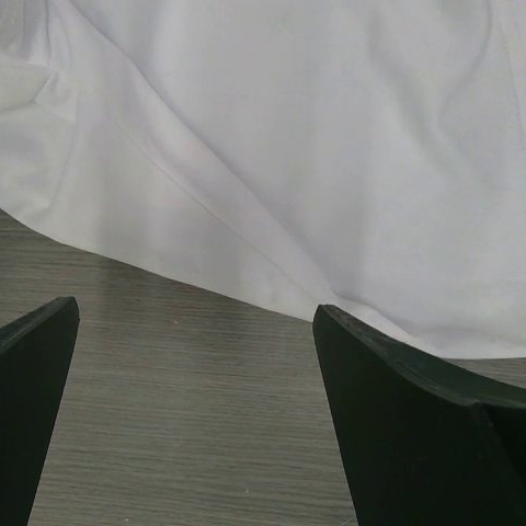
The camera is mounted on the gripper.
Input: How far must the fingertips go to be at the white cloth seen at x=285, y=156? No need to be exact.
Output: Approximately 13 cm
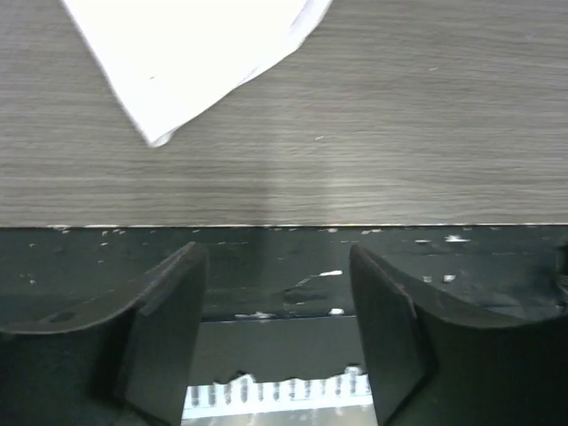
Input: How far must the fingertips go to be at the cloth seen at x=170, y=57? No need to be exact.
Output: Approximately 14 cm
